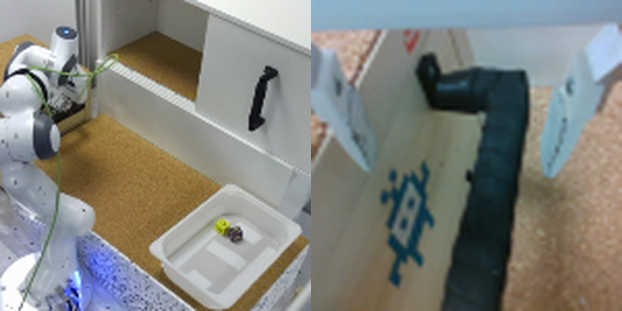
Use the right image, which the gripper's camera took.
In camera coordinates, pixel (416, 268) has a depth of 28.4cm.
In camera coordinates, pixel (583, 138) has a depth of 41.9cm.
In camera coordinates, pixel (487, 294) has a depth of 18.2cm.
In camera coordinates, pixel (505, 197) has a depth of 21.1cm.
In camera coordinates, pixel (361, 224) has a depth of 21.9cm.
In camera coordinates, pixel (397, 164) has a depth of 25.4cm.
